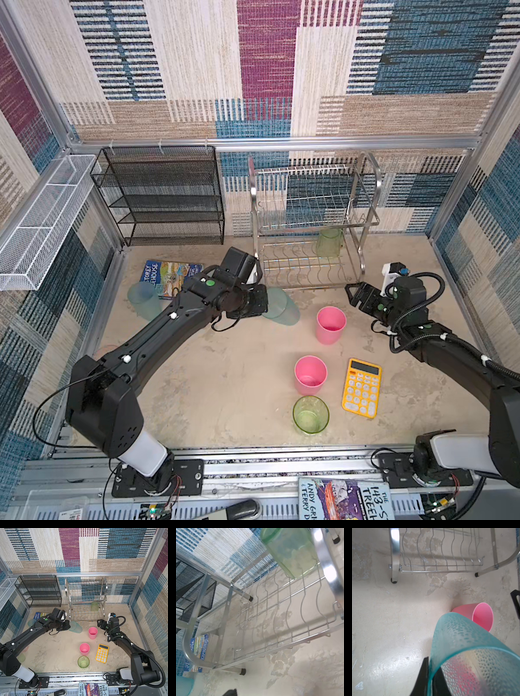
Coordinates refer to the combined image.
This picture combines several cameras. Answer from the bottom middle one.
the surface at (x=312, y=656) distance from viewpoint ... 0.237 m
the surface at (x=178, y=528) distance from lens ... 0.465 m
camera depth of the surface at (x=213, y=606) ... 0.753 m
